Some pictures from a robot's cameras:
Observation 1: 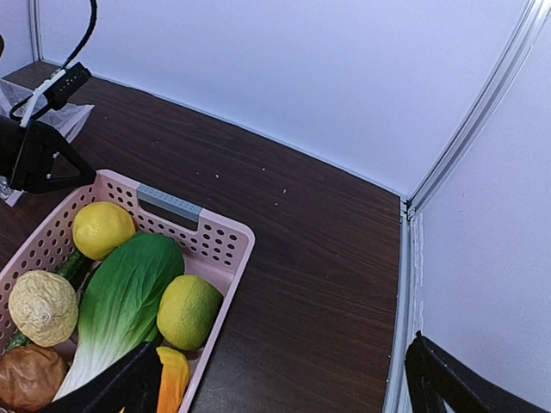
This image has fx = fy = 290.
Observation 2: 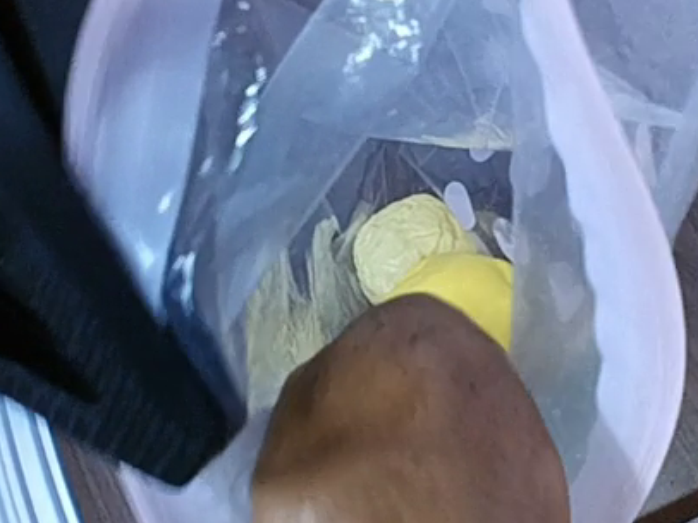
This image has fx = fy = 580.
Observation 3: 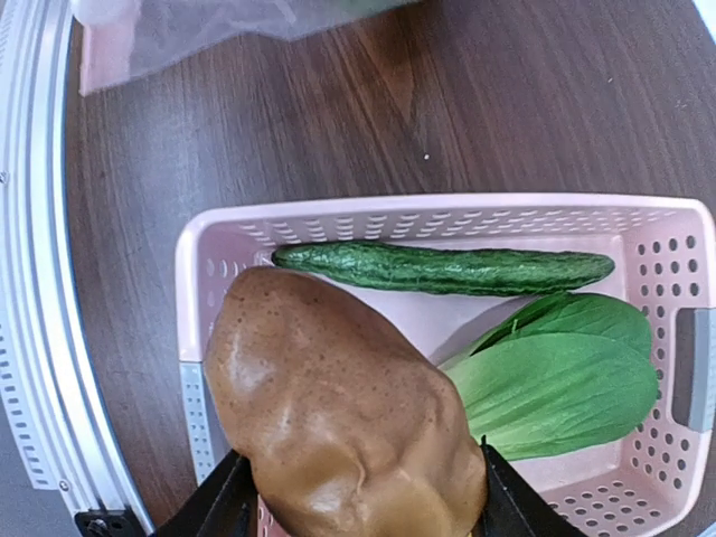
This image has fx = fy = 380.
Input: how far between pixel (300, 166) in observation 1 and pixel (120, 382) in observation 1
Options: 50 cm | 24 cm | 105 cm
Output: 50 cm
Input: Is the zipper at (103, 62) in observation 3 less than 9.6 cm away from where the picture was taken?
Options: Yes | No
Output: No
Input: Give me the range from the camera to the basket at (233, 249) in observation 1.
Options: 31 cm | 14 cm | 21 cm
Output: 31 cm
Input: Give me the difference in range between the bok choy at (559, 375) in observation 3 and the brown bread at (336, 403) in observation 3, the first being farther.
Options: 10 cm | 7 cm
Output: 10 cm
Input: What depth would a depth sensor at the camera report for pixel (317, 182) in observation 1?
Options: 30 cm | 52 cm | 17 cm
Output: 52 cm
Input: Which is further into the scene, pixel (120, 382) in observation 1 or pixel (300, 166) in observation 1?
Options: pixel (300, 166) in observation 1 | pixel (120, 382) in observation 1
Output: pixel (300, 166) in observation 1
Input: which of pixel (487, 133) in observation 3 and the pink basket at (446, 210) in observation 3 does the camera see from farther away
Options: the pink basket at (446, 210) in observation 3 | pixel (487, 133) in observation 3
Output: pixel (487, 133) in observation 3
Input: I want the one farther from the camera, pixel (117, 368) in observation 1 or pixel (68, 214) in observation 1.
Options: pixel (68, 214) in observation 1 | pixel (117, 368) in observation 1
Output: pixel (68, 214) in observation 1
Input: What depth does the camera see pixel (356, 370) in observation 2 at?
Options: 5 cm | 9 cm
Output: 9 cm
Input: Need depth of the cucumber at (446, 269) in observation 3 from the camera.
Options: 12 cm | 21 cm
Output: 21 cm
